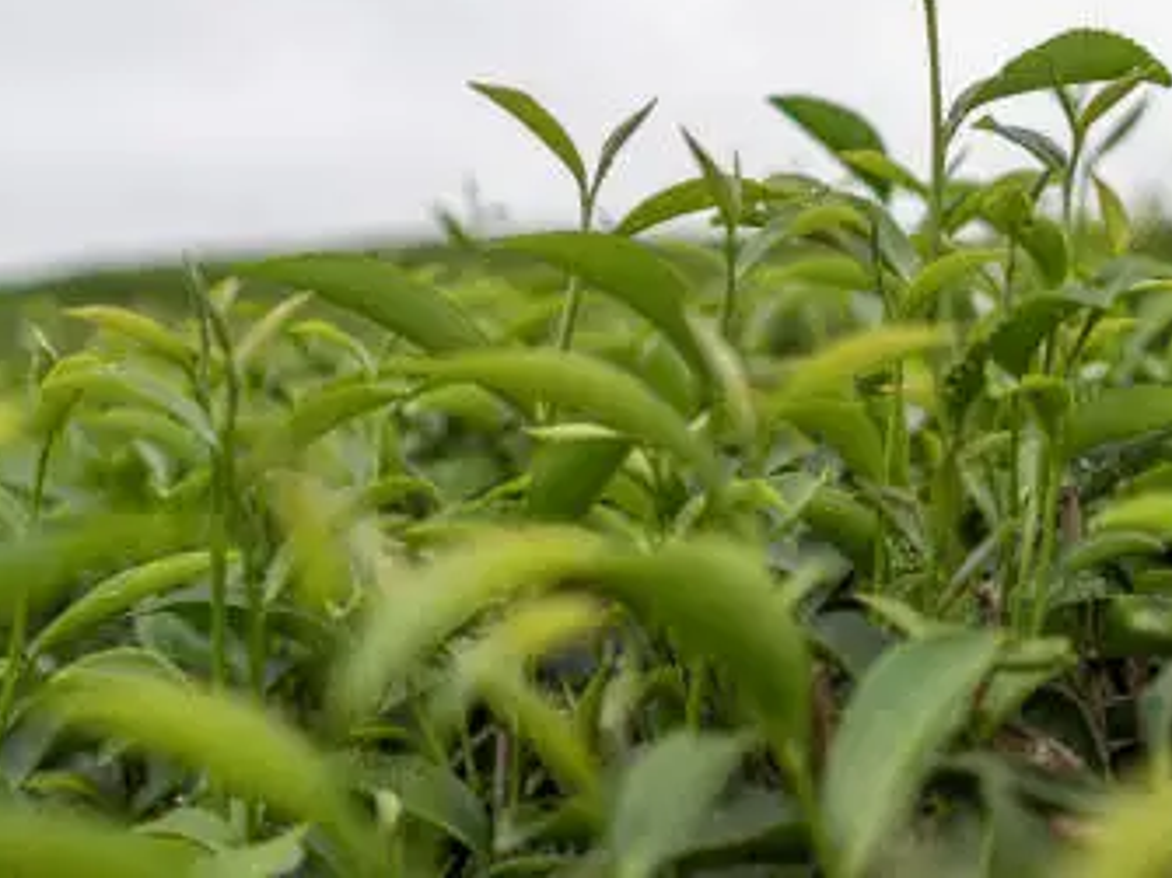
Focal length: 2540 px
Is the surface at column 732, row 631 more distant from the camera than 75 centimetres? Yes or no?
no
How far is the green stem at column 12, row 645 away from the green leaf at column 652, row 582? Round it. Tell me briefly.
Roughly 19 centimetres.
Which is nearer to the camera, would you say: the green leaf at column 652, row 582 or the plant stem at column 932, row 127? Tell me briefly.
The green leaf is the nearer one.
Please determine whether the surface at column 851, row 547 is closer to the camera than the tea leaf at column 215, row 743. Yes or no?
no
